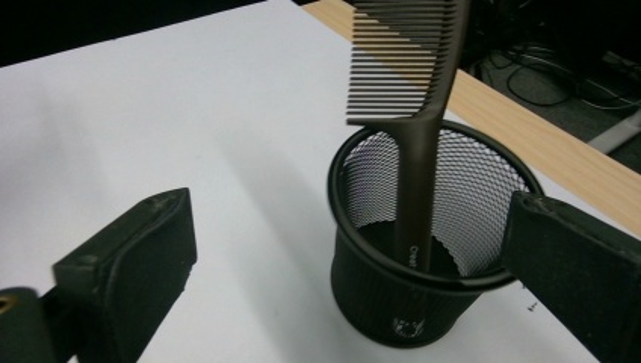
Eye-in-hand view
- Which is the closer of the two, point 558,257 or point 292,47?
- Point 558,257.
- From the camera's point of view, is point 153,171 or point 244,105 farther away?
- Point 244,105.
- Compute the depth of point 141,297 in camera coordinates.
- Around 6.5 cm.
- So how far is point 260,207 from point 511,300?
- Around 18.0 cm.
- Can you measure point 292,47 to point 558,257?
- Around 38.6 cm.
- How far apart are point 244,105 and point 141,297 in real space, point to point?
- Around 28.6 cm.
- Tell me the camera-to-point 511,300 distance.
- Around 20.4 cm.
